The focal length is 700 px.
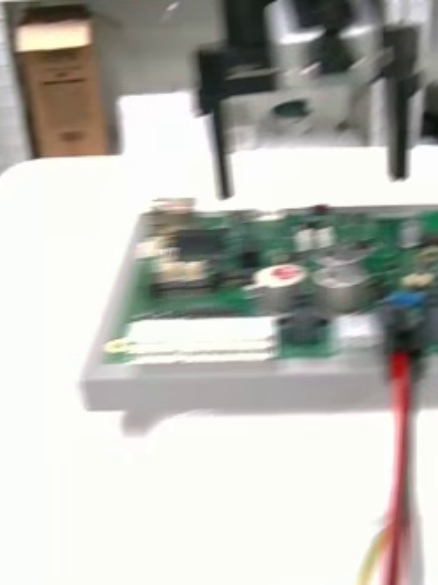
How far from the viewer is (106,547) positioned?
1.221 ft

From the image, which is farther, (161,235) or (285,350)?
(161,235)

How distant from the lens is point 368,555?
0.359 meters

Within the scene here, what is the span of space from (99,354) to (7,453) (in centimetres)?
21.8

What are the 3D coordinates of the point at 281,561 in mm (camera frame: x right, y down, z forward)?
(33, 143, 357)

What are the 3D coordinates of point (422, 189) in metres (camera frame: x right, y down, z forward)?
(0.246, -0.122, 0.842)

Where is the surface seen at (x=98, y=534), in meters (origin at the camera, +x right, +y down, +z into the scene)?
(-0.068, 0.136, 0.381)

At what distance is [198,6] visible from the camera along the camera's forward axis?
8.528 feet

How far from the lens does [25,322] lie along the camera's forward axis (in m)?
0.603

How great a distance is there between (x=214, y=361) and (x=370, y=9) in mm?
171

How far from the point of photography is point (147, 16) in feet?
8.584

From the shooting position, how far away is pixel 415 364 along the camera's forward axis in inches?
9.68

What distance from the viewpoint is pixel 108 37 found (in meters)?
2.649

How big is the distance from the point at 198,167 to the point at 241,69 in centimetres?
62.4

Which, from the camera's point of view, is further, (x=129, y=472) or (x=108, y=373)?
(x=129, y=472)

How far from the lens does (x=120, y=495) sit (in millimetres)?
407

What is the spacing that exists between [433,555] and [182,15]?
8.374 feet

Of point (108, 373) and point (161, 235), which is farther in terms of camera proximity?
point (161, 235)

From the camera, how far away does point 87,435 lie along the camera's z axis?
0.459 m

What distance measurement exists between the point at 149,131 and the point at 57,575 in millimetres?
2268

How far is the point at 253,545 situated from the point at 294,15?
0.264 m
